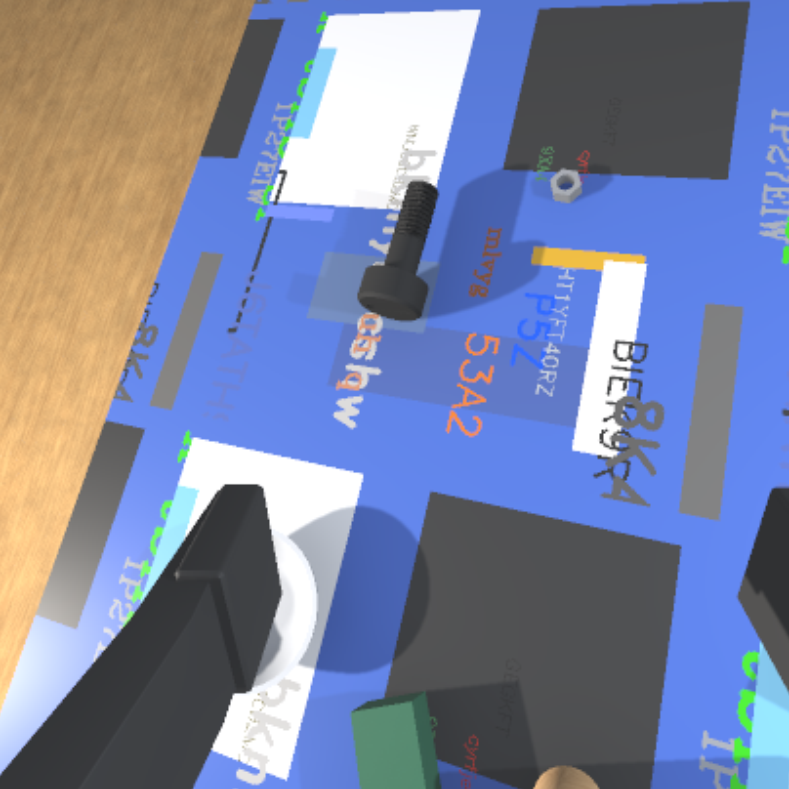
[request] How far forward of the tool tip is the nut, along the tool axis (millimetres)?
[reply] 292
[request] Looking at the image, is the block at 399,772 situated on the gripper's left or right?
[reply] left
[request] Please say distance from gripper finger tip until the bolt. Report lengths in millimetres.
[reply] 243
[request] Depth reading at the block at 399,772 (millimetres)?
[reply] 266
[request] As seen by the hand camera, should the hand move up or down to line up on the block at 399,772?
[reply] down
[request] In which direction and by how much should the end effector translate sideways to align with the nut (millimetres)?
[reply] right 58
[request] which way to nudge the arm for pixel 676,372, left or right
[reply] right
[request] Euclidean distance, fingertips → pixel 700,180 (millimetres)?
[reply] 305
